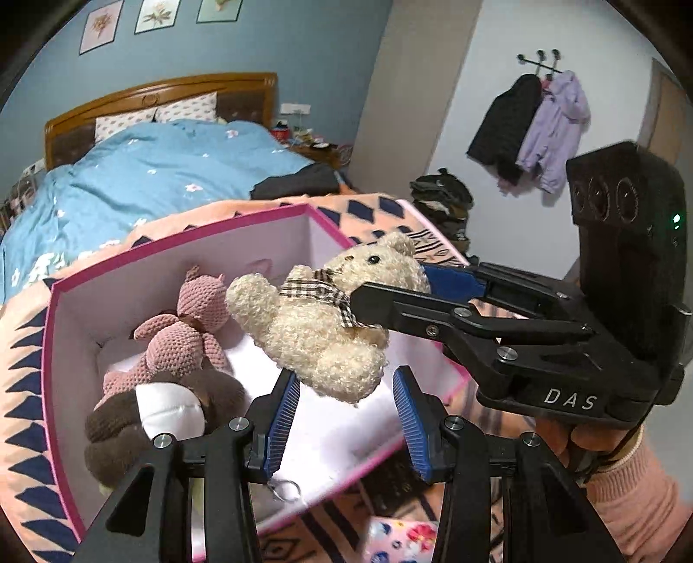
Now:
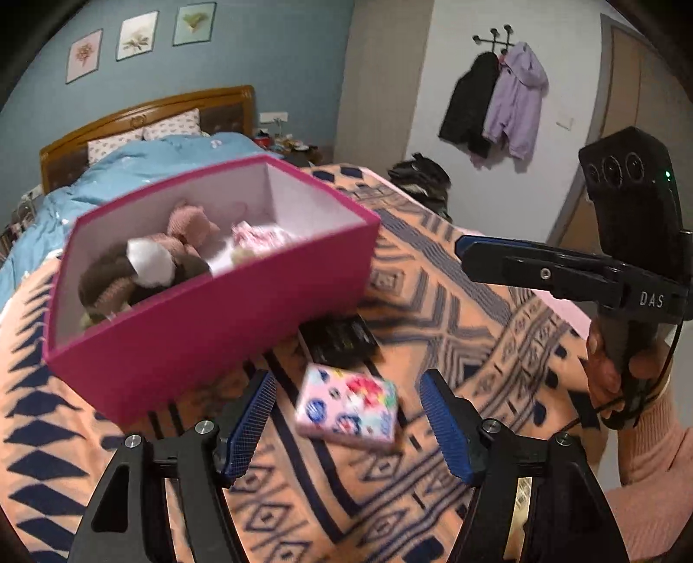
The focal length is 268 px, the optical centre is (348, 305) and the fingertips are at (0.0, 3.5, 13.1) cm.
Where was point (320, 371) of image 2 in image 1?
[382, 524]
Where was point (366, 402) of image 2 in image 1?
[422, 548]
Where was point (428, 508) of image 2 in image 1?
out of view
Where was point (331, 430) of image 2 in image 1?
out of view
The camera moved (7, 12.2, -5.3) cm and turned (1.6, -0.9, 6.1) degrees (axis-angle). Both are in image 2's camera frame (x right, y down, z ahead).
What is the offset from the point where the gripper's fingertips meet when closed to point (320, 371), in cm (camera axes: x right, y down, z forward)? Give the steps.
Same point in image 1: (382, 524)
Lens distortion: too large to triangulate
Depth by eye ≈ 20.5 cm
Right of the camera ≈ -2.2 cm
Down from the camera ≈ 5.2 cm
From the fingertips = (right, down, depth) - fingertips = (-2.2, 5.2, 20.5) - (0.0, 3.5, 13.1) = (-2.2, 1.7, 7.4) cm
Would closing now pinch that exact spot? no
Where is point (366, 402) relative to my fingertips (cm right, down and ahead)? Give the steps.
Same point in image 1: (422, 548)
Lens distortion: too large to triangulate
Depth by eye ≈ 19.1 cm
Right of the camera ≈ 1.3 cm
Down from the camera ≈ 7.2 cm
From the fingertips = (right, down, depth) - fingertips = (1.3, 7.2, 19.1) - (0.0, 3.5, 13.1) = (1.3, 3.7, 6.0) cm
Would closing now pinch that exact spot? no
